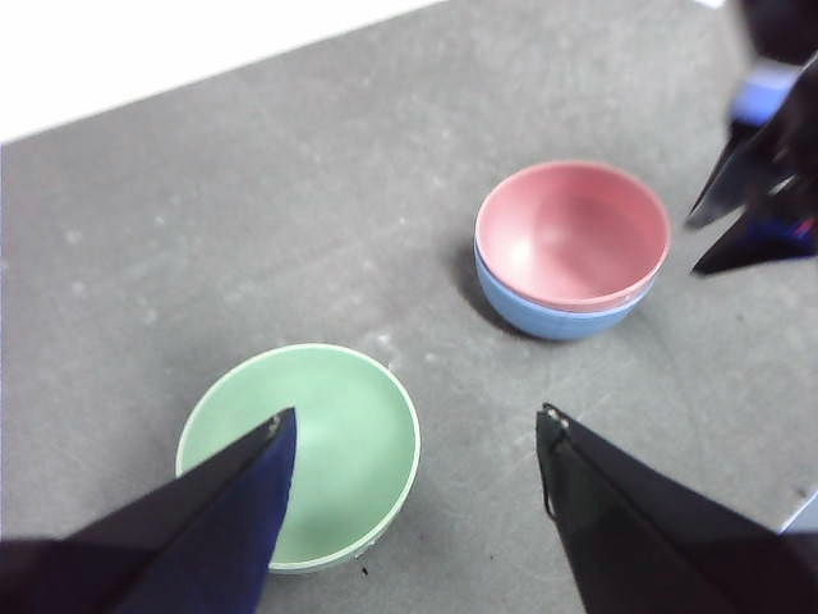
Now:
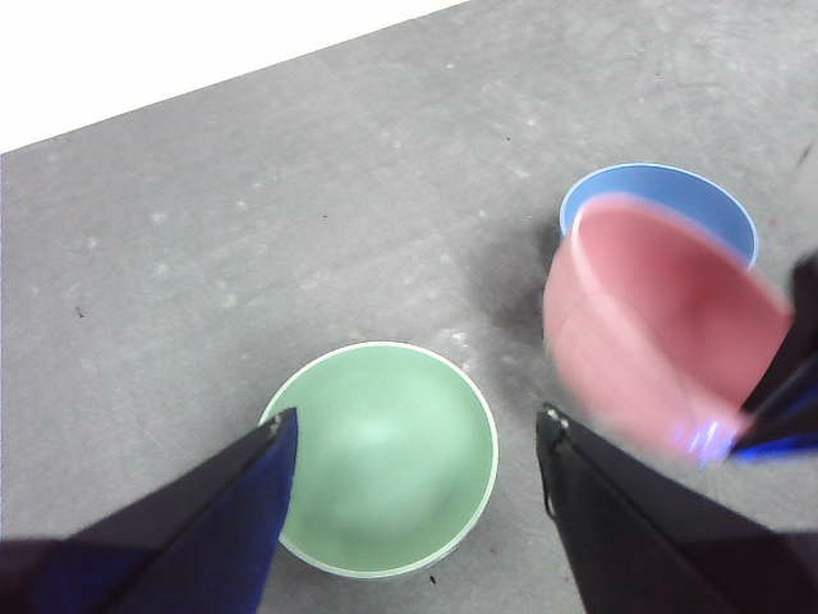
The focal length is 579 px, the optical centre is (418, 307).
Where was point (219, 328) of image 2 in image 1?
[140, 343]
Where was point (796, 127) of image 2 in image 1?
[685, 132]
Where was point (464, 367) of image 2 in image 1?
[389, 366]
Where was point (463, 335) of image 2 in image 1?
[387, 337]
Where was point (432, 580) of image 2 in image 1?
[364, 571]
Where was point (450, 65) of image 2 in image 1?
[367, 82]
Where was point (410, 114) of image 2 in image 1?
[329, 128]
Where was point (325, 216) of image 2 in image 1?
[247, 229]
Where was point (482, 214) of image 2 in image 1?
[402, 221]
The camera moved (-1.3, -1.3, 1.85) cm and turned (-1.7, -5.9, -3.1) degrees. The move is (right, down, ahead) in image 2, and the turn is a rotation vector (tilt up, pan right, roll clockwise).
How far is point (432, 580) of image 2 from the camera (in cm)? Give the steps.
Match in image 1: (364, 571)
Lens distortion: small
Corrected for the turn = (364, 571) rotated by (1.7, 5.9, 3.1) degrees = (411, 548)
Disparity in y = 548 - 580 = -32 px
Pixels from centre = 548 - 307 = 241 px
Depth = (focal length * move down - pixels from centre * move ahead) / disparity = (579 * (-1.3) - 241 * 1.85) / (-32) = (-752.7 - 445.85) / (-32) = -1198.55 / (-32) = 37.5 cm
